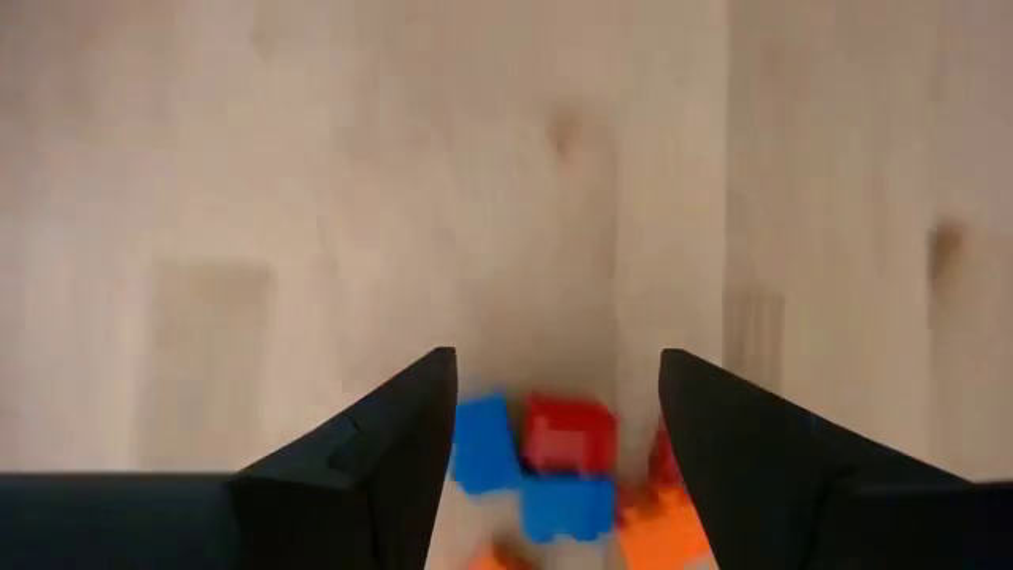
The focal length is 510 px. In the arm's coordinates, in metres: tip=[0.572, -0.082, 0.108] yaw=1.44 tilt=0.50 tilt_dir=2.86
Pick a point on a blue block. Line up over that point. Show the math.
Blue block: pixel (483, 459)
Spot straight below the gripper: (514, 372)
Offset right in the picture ≈ -0.014 m
Offset up in the picture ≈ -0.032 m
Picture right, in the arm's axes = (cos(yaw), sin(yaw)) = (cos(1.44), sin(1.44)) = (0.130, 0.991)
Picture up, in the arm's axes = (-sin(yaw), cos(yaw)) = (-0.991, 0.130)
Move = offset right × picture right + offset up × picture up = -0.014 × (0.130, 0.991) + (-0.032) × (-0.991, 0.130) = (0.030, -0.018) m
Goal = tip + move = (0.572, -0.082) + (0.030, -0.018) = (0.602, -0.100) m
Distance to move = √(0.030² + (-0.018)²) = 0.035 m
Lined up to begin with (within 0.02 m)? 0.035 ≥ 0.02, so no
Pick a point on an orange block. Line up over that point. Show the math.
Orange block: pixel (662, 537)
Spot straight below the gripper: (514, 372)
Offset right in the picture ≈ 0.059 m
Offset up in the picture ≈ -0.067 m
Picture right, in the arm's axes = (cos(yaw), sin(yaw)) = (cos(1.44), sin(1.44)) = (0.130, 0.991)
Picture up, in the arm's axes = (-sin(yaw), cos(yaw)) = (-0.991, 0.130)
Move = offset right × picture right + offset up × picture up = 0.059 × (0.130, 0.991) + (-0.067) × (-0.991, 0.130) = (0.074, 0.050) m
Goal = tip + move = (0.572, -0.082) + (0.074, 0.050) = (0.646, -0.032) m
Distance to move = √(0.074² + 0.050²) = 0.089 m
Lined up to begin with (within 0.02 m)? 0.089 ≥ 0.02, so no
